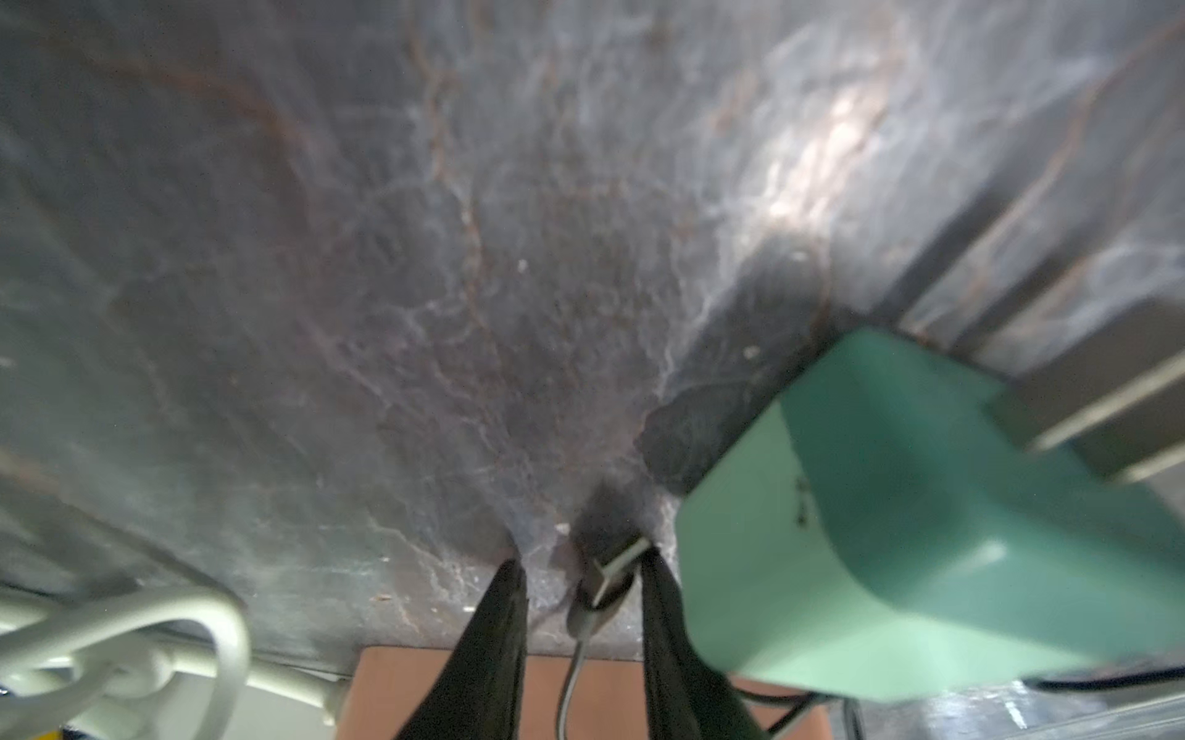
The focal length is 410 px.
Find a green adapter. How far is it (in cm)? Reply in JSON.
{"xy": [903, 559], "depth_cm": 4.0}
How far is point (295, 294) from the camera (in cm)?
5.4
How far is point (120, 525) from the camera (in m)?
0.096
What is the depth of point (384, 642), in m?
0.141
